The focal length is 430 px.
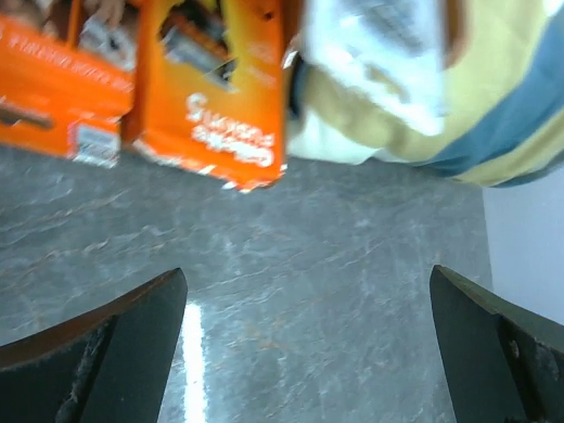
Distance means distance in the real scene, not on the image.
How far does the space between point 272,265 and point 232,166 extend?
0.354 feet

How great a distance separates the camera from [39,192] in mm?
221

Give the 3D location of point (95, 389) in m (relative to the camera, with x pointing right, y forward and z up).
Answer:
(-0.039, 0.089, -0.037)

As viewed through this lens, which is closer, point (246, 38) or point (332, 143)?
point (246, 38)

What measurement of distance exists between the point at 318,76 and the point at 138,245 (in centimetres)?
17.7

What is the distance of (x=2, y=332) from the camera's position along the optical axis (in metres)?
0.200

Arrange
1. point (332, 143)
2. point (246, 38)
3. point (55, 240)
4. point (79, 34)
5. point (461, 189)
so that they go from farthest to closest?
point (461, 189), point (332, 143), point (246, 38), point (55, 240), point (79, 34)

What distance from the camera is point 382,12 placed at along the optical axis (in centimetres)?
16.8

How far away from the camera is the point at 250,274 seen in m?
0.320

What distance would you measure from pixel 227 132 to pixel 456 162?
0.964ft

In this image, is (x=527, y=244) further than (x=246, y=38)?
Yes

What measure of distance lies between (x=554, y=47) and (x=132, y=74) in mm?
347

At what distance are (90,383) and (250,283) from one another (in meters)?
0.232

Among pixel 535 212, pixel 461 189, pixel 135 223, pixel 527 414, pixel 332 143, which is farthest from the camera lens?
pixel 535 212

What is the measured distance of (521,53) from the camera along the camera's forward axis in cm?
33.0

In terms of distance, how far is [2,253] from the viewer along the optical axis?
0.205 m

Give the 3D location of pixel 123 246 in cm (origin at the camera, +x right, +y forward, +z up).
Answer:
(-9.1, 24.9, -2.0)

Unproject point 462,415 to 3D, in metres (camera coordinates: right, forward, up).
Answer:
(0.051, 0.113, -0.057)

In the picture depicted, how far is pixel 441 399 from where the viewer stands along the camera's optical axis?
54.0 centimetres

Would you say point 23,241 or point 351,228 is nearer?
point 23,241

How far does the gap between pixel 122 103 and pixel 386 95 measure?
0.127 meters

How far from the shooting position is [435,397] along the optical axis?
527mm

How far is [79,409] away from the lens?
8.3 centimetres
